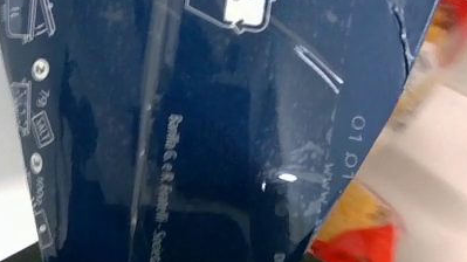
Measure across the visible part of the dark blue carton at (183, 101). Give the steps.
Real size ≈ 6.0 cm
Endpoints: (0, 32), (358, 167)
Size in the image = √((358 - 0)² + (167 - 32)²) = 383 px
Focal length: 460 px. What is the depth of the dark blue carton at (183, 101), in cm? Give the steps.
Distance from the camera = focal length · real size / size in the image = 460 · 6.0 / 383 = 7.2 cm
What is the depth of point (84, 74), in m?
0.071
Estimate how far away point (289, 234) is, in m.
0.077
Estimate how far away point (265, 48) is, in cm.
6.9
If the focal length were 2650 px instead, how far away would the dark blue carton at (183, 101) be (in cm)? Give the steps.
Distance from the camera = focal length · real size / size in the image = 2650 · 6.0 / 383 = 41.5 cm
